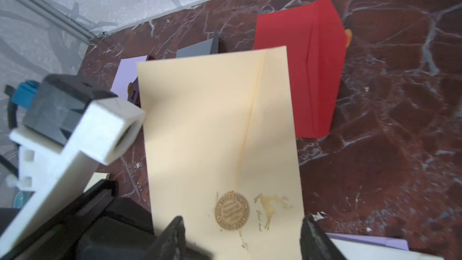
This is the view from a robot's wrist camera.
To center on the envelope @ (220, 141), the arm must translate left.
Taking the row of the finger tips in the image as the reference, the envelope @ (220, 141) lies above it.
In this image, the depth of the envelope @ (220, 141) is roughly 5 inches.
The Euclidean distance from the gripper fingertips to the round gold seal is 2 inches.
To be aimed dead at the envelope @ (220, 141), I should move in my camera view up.
